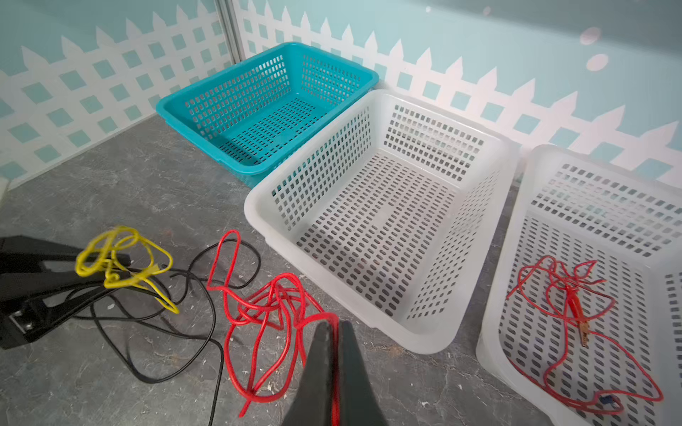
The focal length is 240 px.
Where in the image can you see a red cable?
[265, 313]

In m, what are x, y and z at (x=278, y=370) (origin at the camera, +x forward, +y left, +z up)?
(0.282, 0.067, -0.185)

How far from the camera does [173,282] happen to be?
34.0 cm

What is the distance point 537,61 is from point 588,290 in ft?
1.066

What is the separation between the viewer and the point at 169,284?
338mm

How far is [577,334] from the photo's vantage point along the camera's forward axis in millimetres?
305

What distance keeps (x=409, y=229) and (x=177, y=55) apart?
0.712m

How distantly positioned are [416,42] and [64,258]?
0.573m

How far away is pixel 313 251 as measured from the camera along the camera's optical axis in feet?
1.192

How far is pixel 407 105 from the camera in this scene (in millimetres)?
436

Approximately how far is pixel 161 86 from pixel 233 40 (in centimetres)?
24.2

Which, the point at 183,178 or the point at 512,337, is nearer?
the point at 512,337

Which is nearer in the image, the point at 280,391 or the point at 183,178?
the point at 280,391

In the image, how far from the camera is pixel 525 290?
0.336m

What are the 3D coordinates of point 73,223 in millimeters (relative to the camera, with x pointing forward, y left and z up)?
(391, 429, -32)

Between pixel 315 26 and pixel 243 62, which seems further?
pixel 315 26

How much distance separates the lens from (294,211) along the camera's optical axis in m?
0.362

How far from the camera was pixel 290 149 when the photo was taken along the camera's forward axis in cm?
34.9
